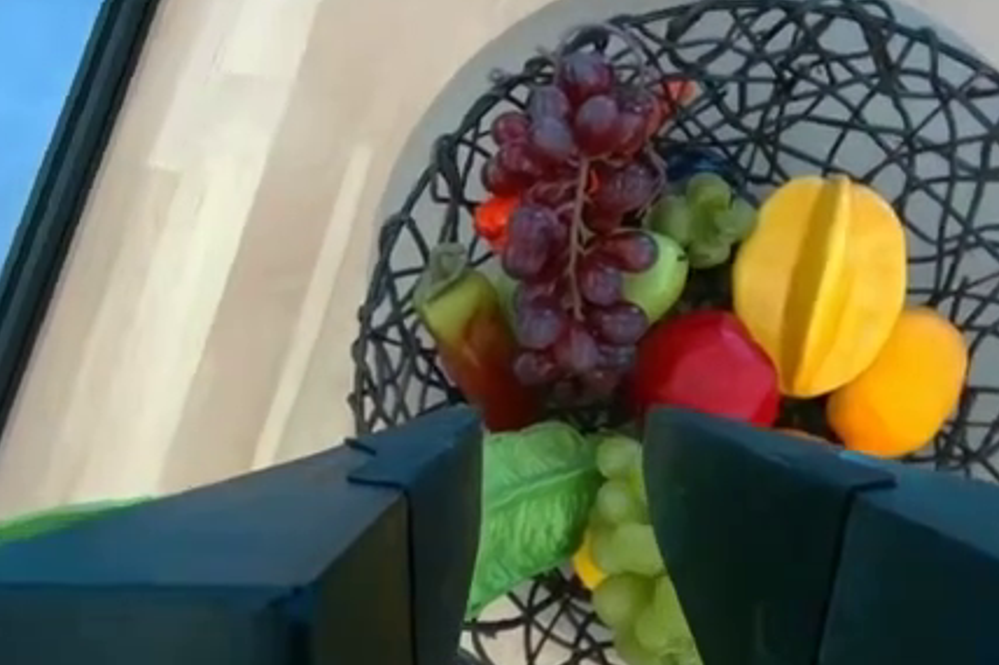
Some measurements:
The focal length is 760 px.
width across the ridged yellow fruit: 7.2 cm
deeper object, the red apple vs the long green leafy stalk: The red apple
Distance (the ridged yellow fruit at (818, 281), the long green leafy stalk at (526, 502)): 16.0 cm
